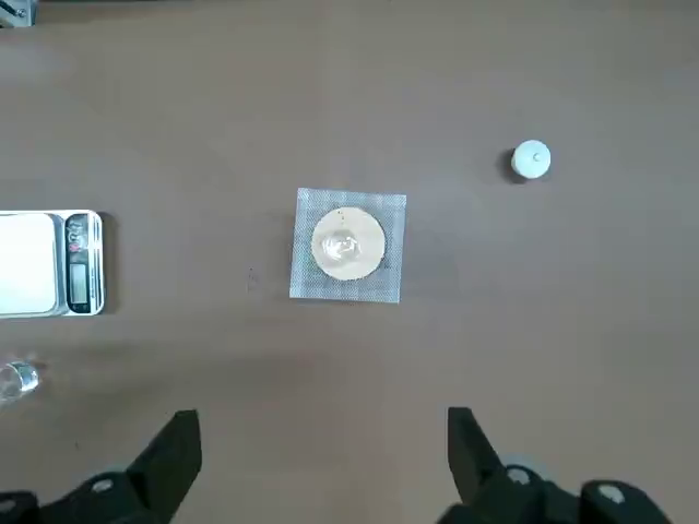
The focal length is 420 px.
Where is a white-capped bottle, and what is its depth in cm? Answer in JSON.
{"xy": [531, 159], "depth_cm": 57.2}
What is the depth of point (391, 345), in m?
0.61
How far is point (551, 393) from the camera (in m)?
0.62
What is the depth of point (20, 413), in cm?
61.2
